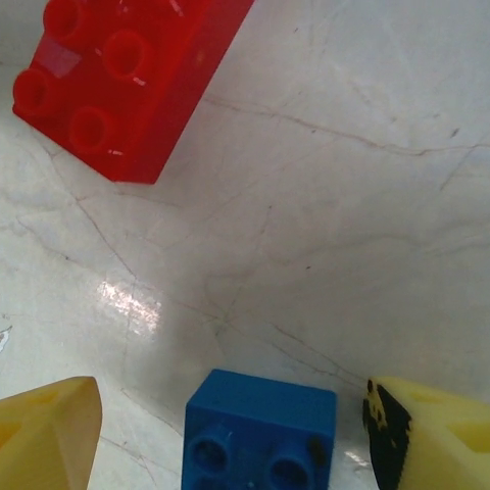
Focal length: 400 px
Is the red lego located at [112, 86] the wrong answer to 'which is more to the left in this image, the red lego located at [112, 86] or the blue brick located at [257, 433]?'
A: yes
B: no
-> B
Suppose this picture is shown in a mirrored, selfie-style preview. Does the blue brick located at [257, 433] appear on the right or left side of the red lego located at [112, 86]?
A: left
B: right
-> A
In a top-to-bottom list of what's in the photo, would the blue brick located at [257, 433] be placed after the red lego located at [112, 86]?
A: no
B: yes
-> B
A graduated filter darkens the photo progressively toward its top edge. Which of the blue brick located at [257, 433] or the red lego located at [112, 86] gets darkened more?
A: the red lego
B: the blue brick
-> A
